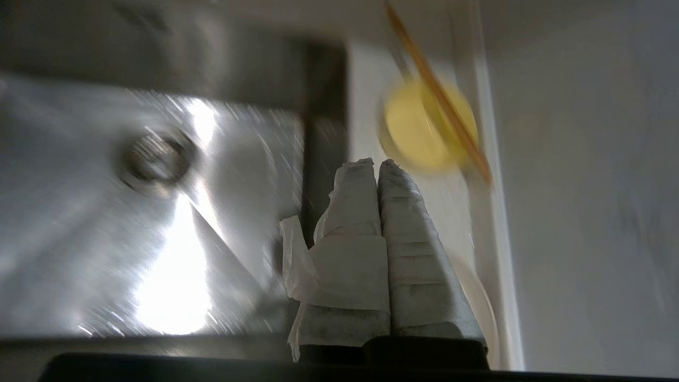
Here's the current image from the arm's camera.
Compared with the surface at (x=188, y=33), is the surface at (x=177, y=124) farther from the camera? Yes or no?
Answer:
Yes.
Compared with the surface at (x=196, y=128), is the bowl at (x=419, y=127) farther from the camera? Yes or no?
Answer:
No.
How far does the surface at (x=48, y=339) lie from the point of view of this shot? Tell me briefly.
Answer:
Close to 44.7 cm.
